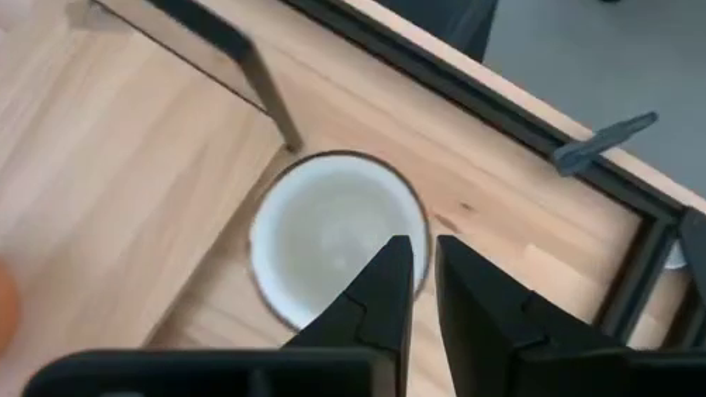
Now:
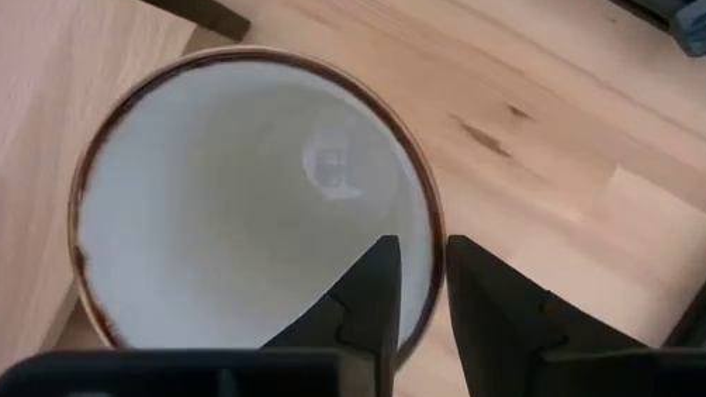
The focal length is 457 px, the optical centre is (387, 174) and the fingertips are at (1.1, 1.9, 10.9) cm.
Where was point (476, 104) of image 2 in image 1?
[442, 202]
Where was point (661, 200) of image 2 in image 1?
[557, 266]
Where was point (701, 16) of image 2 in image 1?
[565, 154]
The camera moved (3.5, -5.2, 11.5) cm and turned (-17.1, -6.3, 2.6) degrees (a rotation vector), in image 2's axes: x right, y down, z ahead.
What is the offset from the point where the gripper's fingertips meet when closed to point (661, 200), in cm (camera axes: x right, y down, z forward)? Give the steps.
Match in image 1: (557, 266)
Lens distortion: small
Without the rotation = (557, 266) rotated by (17.1, 6.3, -2.6) degrees = (616, 120)
Shift in y = 120 - 200 = -80 px
Pixels from centre = 120 - 174 = -54 px
Depth = (focal length * move down - pixels from centre * move ahead) / shift = (457 * (-5.2) - (-54) * 11.5) / (-80) = (-2376.4 - (-621)) / (-80) = -1755.4 / (-80) = 21.9 cm
Right of the camera = (x - centre x) * depth / focal length = (661 - 387) * 21.9 / 457 = 13.1 cm
Down from the camera = (y - centre y) * depth / focal length = (200 - 174) * 21.9 / 457 = 1.2 cm
From the fingertips = (right, down, depth) - fingertips = (13.1, 1.2, 21.9) - (1.1, 1.9, 10.9) = (12.0, -0.7, 11.0) cm
If I closed now, would that point be between the fingertips? no
